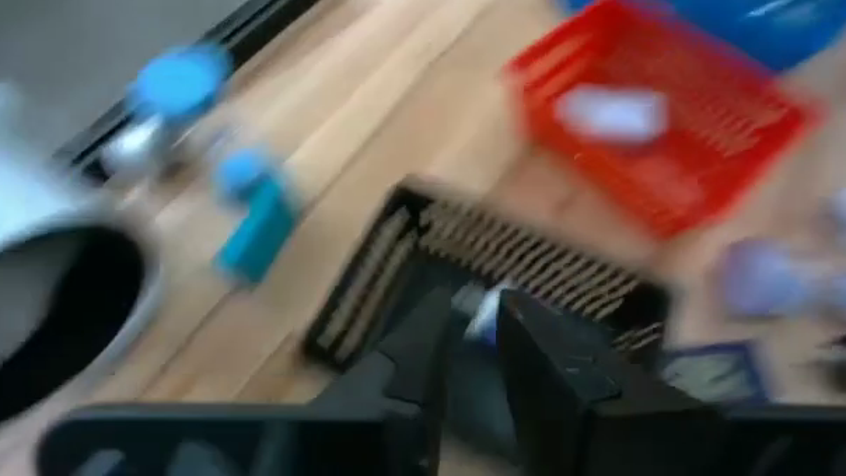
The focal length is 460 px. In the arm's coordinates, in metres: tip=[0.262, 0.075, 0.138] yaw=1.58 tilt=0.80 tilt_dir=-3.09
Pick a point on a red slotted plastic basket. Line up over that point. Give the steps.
Red slotted plastic basket: at (675, 179)
Going straight down, the gripper lands at: (464, 386)
Offset right in the picture ≈ 0.144 m
Offset up in the picture ≈ 0.131 m
Picture right, in the arm's axes = (cos(yaw), sin(yaw)) = (cos(1.58), sin(1.58)) = (-0.009, 1.000)
Picture up, in the arm's axes = (-sin(yaw), cos(yaw)) = (-1.000, -0.009)
Move = offset right × picture right + offset up × picture up = 0.144 × (-0.009, 1.000) + 0.131 × (-1.000, -0.009) = (-0.132, 0.143) m
New position = tip + move = (0.262, 0.075) + (-0.132, 0.143) = (0.130, 0.218) m
Length of the move = √((-0.132)² + 0.143²) = 0.195 m
Already lined up (within 0.02 m)? 0.195 ≥ 0.02, so no
